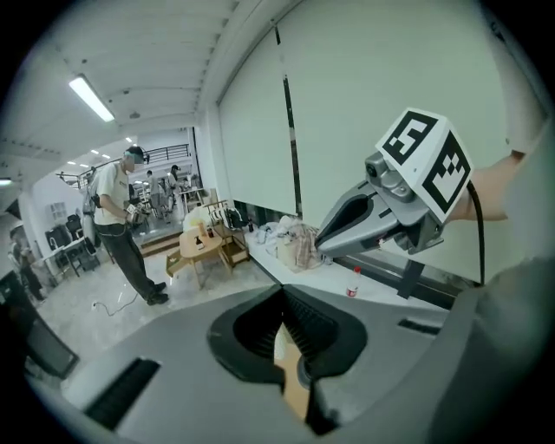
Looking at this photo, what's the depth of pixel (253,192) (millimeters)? ~1602 mm
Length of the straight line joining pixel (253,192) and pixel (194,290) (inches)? ~55.7 in
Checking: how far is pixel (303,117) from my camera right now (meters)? ~0.758 m
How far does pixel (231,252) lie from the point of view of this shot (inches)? ~71.2 in
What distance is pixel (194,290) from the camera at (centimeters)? ~131.5 cm
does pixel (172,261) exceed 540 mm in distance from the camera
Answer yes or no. Yes
